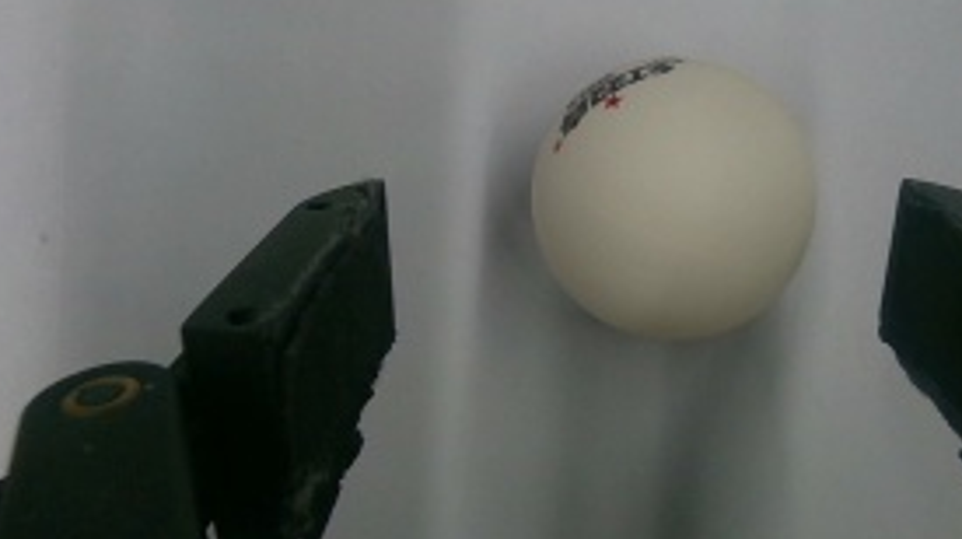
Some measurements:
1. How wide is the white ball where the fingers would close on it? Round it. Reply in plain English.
The true width of the white ball is 4 centimeters.
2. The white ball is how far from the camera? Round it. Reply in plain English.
In this image, the depth of the white ball is roughly 9 centimeters.
